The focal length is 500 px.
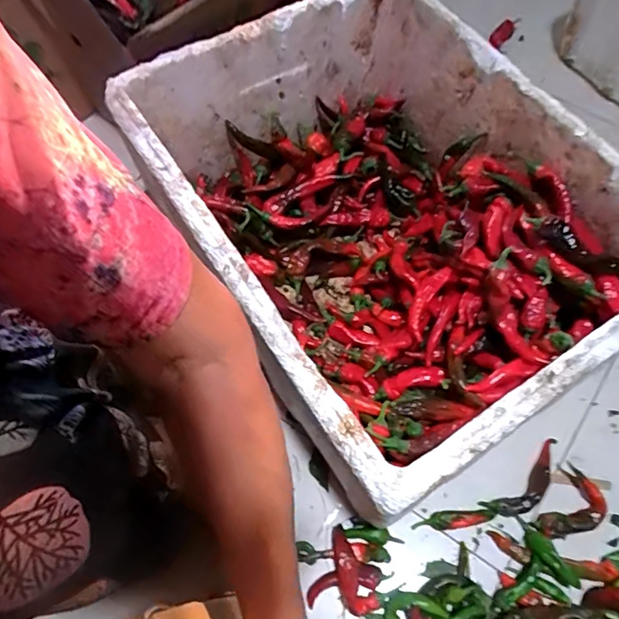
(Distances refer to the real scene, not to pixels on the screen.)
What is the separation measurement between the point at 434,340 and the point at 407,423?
107mm

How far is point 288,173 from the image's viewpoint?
2.424 ft

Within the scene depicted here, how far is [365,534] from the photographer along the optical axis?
565 mm

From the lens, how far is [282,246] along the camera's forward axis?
28.96 inches

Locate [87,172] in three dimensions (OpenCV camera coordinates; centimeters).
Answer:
(-10.0, -6.1, 24.5)

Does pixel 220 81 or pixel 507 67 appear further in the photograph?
pixel 220 81

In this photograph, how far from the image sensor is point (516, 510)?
57.3 centimetres

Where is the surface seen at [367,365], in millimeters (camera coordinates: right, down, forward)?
(74, 71, 611)

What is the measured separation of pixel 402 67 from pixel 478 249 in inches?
14.07

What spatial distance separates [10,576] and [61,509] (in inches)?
1.27

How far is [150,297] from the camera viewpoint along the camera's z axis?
274mm

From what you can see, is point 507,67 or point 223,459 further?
point 507,67

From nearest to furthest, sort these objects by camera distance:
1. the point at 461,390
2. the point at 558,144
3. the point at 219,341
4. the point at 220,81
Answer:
the point at 219,341 → the point at 461,390 → the point at 558,144 → the point at 220,81

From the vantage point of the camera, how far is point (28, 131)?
0.221 metres

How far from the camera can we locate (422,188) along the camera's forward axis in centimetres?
76.8

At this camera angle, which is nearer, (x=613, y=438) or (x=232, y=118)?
(x=613, y=438)

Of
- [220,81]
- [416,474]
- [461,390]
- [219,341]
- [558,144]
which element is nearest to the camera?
[219,341]

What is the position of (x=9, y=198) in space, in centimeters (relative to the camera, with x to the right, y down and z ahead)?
(-12.0, -4.3, 21.8)

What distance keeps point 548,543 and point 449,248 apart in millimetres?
367

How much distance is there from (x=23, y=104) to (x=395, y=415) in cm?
41.2

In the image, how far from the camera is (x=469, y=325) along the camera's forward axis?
0.548m

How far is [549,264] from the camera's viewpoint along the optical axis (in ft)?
1.758

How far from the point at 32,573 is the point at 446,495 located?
490mm
